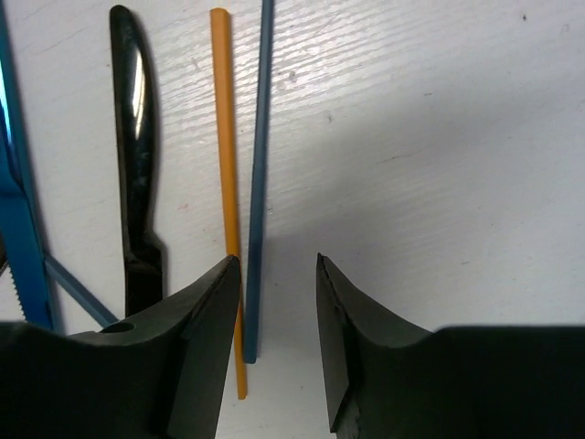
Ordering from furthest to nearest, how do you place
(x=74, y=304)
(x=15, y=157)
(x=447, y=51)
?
(x=74, y=304) > (x=15, y=157) > (x=447, y=51)

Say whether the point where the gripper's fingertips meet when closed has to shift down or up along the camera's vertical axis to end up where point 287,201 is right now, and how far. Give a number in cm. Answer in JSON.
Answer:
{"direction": "up", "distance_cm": 2.7}

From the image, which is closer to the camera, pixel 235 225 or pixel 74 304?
pixel 235 225

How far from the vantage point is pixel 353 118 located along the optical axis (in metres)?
0.15

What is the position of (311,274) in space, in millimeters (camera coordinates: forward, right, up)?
(173, 9, -24)

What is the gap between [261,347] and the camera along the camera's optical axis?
0.19 m

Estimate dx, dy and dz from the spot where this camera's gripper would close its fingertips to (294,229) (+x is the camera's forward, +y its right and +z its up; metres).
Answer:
(0.017, 0.007, 0.015)

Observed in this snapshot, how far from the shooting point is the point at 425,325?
0.576 ft

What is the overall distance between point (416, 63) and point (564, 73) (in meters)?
0.06

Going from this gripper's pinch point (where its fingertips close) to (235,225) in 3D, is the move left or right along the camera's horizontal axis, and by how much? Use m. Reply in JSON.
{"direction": "left", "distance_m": 0.020}

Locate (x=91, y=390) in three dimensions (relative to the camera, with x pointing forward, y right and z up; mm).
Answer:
(46, -26, -21)

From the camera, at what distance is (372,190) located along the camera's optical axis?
0.16 m

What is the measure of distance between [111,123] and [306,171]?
0.09 meters

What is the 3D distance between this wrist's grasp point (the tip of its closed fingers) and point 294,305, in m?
0.04

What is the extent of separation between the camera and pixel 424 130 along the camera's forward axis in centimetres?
15.0

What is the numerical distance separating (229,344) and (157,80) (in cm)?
11.2

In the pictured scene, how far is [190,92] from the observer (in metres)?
0.15

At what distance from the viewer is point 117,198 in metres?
0.17

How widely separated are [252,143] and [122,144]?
57 mm

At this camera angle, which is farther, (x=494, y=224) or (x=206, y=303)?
(x=494, y=224)

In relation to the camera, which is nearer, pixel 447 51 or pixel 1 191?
pixel 447 51

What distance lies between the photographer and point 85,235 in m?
0.18

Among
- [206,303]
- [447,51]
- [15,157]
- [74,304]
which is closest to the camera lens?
[206,303]

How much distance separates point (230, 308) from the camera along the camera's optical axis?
0.409ft

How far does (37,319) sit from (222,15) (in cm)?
17.7

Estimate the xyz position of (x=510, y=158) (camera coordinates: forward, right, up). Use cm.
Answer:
(15.0, 9.2, 2.8)

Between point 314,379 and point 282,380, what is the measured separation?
0.057 feet
